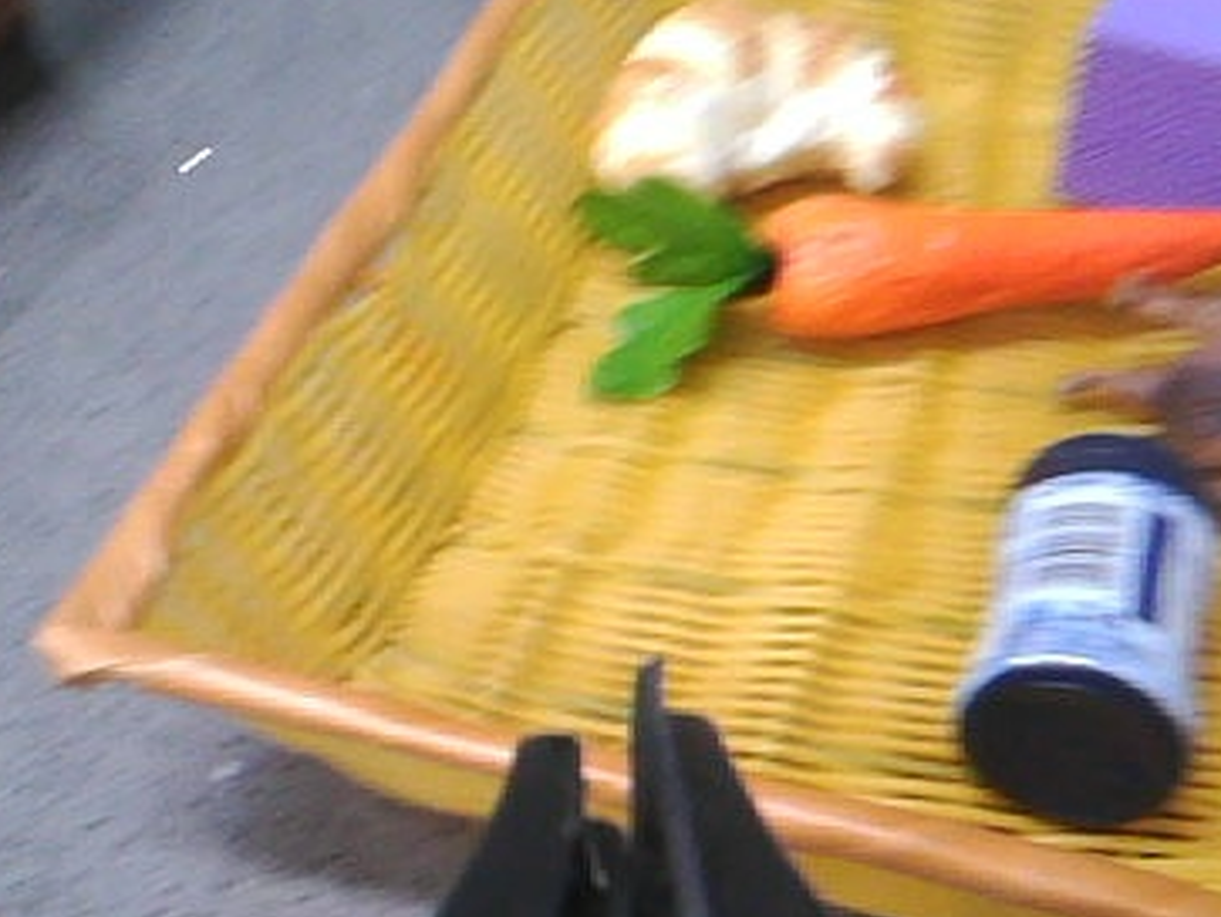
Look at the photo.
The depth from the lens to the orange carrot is 45.5 centimetres.
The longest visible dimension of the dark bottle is 8.7 centimetres.
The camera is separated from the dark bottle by 32.9 centimetres.
